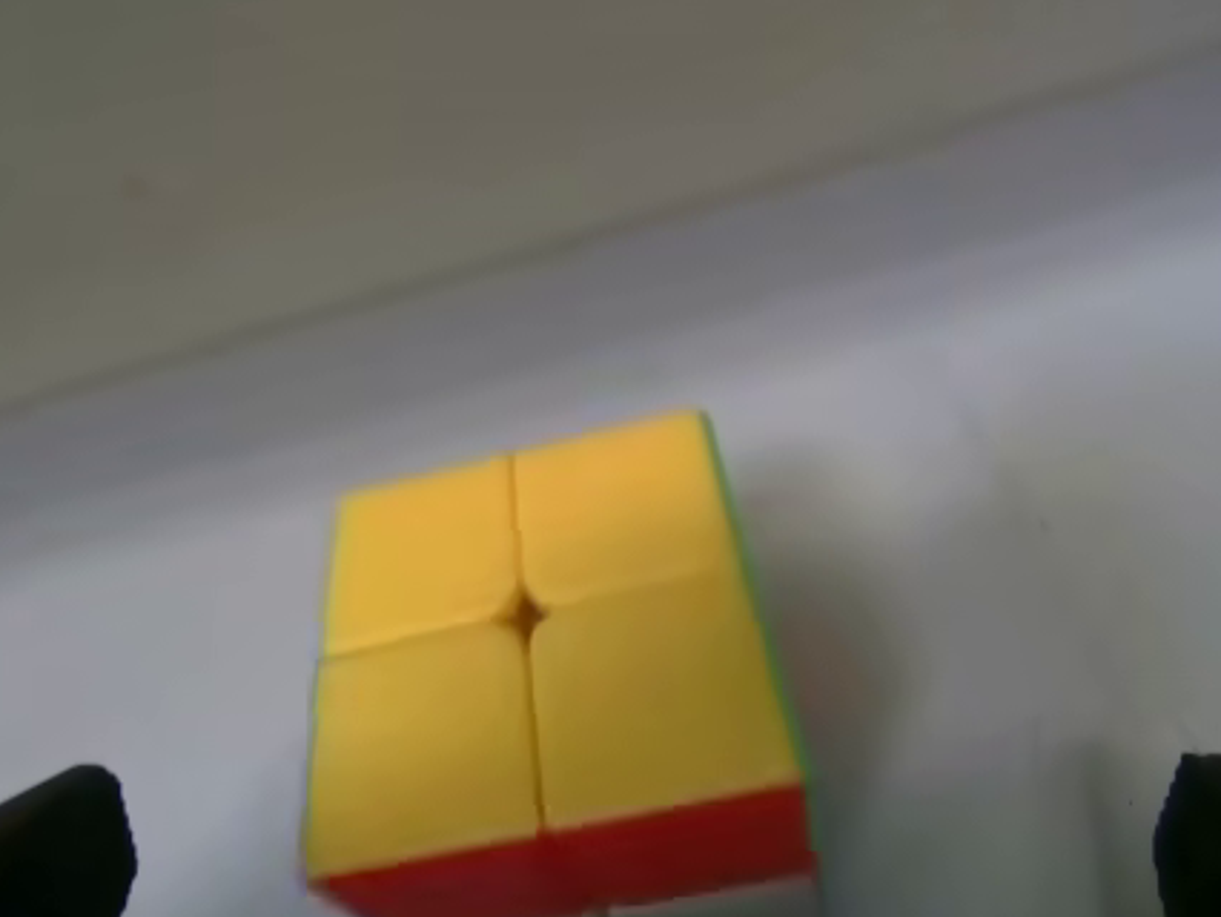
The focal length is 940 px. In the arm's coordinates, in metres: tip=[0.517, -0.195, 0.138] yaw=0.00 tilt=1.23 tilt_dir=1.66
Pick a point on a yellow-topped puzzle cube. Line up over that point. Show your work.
Yellow-topped puzzle cube: at (548, 677)
Spot straight below the gripper: (581, 795)
Error right in the picture ≈ -0.004 m
Error up in the picture ≈ 0.014 m
Picture right, in the arm's axes = (cos(yaw), sin(yaw)) = (cos(0.00), sin(0.00)) = (1.000, 0.000)
Picture up, in the arm's axes = (-sin(yaw), cos(yaw)) = (0.000, 1.000)
Move = error right * picture right + error up * picture up = -0.004 * (1.000, 0.000) + 0.014 * (0.000, 1.000) = (-0.004, 0.014) m
Target = tip + move = (0.517, -0.195) + (-0.004, 0.014) = (0.513, -0.181) m
Length of the move = sqrt((-0.004)^2 + 0.014^2) = 0.015 m
Lined up before the move (within 0.02 m)? 0.015 < 0.02, so yes
